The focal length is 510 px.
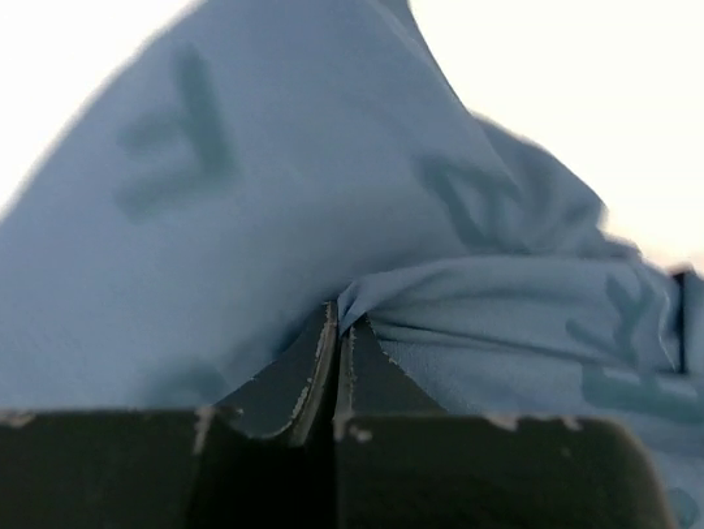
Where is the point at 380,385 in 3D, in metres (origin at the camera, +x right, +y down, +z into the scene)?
(0.005, 0.020, 0.087)

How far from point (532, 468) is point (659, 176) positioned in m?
0.38

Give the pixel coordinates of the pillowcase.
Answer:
[275,196]

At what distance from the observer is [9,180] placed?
0.32 metres

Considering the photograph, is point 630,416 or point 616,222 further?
point 616,222

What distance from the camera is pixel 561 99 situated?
0.34 m

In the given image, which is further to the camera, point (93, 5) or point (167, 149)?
point (93, 5)

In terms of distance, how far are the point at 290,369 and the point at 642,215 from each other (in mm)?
330

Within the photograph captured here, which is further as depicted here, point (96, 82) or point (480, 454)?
point (96, 82)

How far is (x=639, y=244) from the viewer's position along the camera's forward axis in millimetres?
344

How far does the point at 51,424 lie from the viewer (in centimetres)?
3.4

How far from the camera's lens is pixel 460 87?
1.106ft

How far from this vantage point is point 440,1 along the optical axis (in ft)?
1.10

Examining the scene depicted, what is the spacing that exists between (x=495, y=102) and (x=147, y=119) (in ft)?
0.75

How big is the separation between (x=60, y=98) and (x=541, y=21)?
321 millimetres

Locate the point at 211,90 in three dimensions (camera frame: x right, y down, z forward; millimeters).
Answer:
(-56, -70, 204)

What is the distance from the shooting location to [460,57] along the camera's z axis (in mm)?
337

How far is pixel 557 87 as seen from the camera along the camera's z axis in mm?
340
